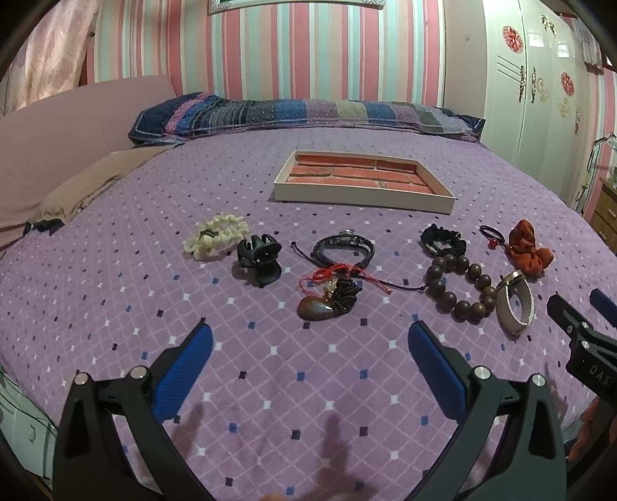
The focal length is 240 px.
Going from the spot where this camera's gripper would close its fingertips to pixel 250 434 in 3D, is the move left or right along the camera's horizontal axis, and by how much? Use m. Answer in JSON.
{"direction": "left", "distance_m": 0.045}

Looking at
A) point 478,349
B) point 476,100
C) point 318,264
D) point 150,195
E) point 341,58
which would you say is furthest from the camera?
point 341,58

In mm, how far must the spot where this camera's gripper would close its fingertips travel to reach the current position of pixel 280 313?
104

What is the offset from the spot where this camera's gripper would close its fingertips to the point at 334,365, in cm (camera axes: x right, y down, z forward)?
(2.2, 6.1, 5.5)

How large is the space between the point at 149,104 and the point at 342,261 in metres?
1.82

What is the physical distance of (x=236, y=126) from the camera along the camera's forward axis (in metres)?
1.12

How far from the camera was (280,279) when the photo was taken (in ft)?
0.86

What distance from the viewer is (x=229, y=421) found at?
150 mm

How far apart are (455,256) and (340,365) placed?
206 mm

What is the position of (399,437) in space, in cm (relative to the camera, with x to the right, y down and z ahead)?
(7.1, 14.5, 13.5)

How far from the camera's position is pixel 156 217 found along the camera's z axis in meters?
0.39

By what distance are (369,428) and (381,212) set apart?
0.32 metres

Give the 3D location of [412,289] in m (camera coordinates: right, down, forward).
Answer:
(0.114, 0.040, 0.241)

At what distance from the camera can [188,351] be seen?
8.2 cm

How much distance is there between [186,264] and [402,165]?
562 millimetres

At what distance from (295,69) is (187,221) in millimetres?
1731

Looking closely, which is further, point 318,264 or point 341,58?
point 341,58

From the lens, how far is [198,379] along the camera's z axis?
0.17m

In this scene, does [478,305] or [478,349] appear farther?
[478,305]

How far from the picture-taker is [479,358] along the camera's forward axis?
17.4 centimetres

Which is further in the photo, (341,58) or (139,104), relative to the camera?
(341,58)

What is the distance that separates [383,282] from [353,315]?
0.06m

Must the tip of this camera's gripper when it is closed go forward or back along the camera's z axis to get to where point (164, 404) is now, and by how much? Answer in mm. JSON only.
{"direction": "back", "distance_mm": 73}

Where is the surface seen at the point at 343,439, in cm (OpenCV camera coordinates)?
(2.7, 14.3, 14.0)

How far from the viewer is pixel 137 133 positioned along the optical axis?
1.05 metres

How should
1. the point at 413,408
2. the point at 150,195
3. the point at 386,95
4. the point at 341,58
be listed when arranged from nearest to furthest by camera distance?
1. the point at 413,408
2. the point at 150,195
3. the point at 341,58
4. the point at 386,95

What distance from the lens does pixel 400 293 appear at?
239mm
